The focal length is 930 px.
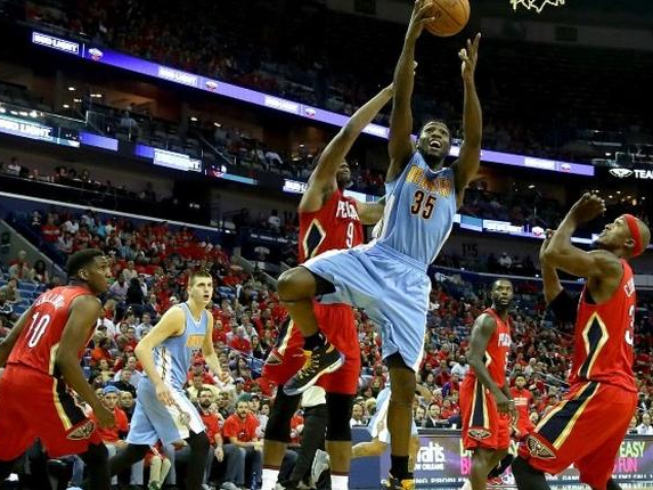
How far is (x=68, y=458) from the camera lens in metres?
10.5

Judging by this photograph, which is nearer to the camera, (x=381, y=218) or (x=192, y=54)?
(x=381, y=218)

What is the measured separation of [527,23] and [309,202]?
135ft

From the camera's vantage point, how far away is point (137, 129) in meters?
29.1

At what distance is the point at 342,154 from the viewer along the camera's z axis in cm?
594

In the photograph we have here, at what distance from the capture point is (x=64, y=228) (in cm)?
2443

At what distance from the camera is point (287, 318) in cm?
670

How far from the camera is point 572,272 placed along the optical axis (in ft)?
19.2

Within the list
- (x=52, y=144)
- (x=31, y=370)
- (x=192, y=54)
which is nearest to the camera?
(x=31, y=370)

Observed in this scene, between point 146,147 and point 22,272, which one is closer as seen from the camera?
point 22,272

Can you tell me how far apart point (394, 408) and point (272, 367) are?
1478mm

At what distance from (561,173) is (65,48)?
2318cm

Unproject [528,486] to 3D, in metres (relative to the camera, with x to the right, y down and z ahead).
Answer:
(1.21, 1.45, 5.59)

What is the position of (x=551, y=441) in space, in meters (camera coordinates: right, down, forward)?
(1.34, 1.17, 5.55)

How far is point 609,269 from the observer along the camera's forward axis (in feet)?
19.2

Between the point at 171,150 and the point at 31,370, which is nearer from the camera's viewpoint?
the point at 31,370

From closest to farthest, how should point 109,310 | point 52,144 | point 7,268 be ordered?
point 109,310 → point 7,268 → point 52,144

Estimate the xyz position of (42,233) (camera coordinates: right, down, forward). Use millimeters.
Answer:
(-7390, -312, 24208)

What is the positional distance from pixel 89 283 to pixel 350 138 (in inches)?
73.8

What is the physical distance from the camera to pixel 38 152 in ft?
96.7

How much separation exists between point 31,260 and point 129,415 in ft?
42.4

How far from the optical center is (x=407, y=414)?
17.9 feet

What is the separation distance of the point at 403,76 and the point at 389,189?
0.71 meters
